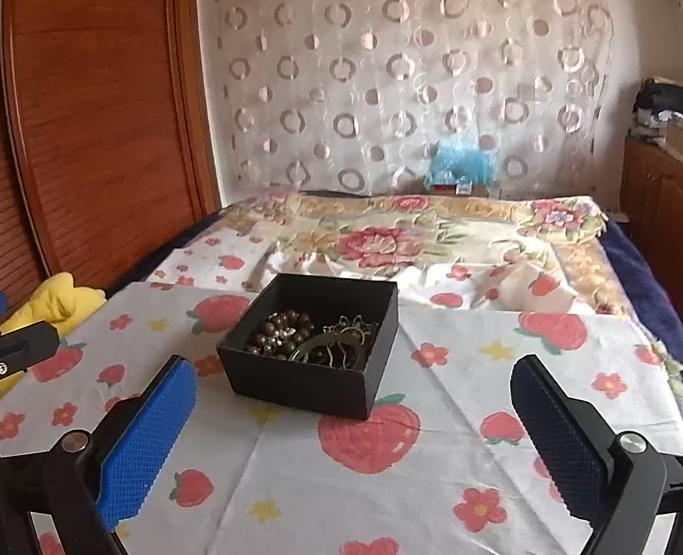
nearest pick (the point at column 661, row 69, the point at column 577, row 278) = the point at column 577, row 278
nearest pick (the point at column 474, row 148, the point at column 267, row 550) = the point at column 267, row 550
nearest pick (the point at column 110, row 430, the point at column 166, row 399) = the point at column 110, row 430
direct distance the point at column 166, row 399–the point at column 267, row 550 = 183 mm
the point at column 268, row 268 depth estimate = 1079 mm
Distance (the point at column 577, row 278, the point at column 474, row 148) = 1270 mm
